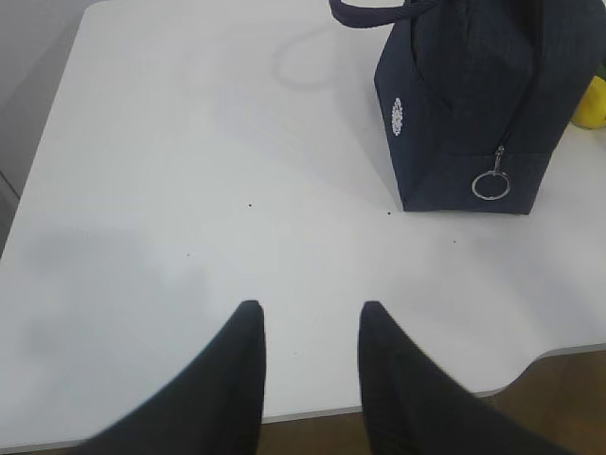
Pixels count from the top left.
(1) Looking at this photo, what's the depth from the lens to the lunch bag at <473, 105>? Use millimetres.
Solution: 342 mm.
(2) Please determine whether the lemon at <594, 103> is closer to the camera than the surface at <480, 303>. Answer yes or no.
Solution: No.
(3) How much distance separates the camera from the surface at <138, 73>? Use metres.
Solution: 0.594 m.
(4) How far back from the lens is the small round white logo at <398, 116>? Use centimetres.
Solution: 44.8 cm.
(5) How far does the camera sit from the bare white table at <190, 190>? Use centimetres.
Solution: 47.8 cm.
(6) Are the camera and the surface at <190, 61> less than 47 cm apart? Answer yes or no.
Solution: No.
